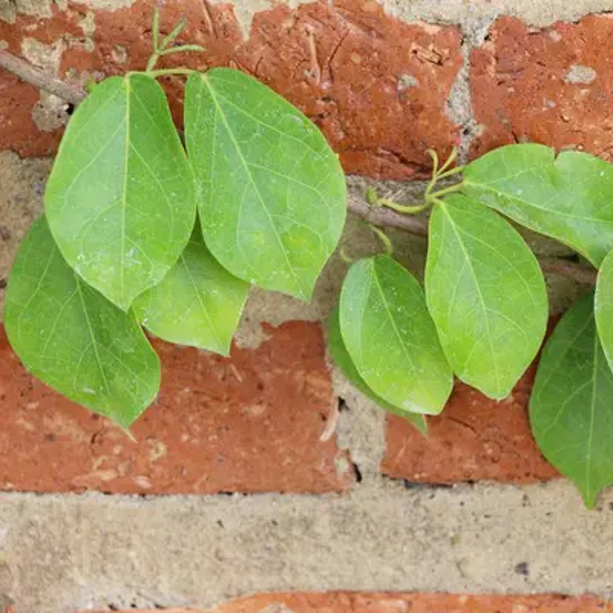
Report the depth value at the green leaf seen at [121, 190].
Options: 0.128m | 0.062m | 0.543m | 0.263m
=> 0.543m
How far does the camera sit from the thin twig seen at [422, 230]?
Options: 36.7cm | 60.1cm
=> 60.1cm
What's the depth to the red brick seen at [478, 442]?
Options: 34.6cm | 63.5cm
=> 63.5cm
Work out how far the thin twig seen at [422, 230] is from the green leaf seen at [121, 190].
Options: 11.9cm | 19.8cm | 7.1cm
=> 11.9cm
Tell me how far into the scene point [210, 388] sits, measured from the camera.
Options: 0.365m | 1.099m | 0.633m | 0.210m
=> 0.633m
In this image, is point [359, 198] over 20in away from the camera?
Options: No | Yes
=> Yes
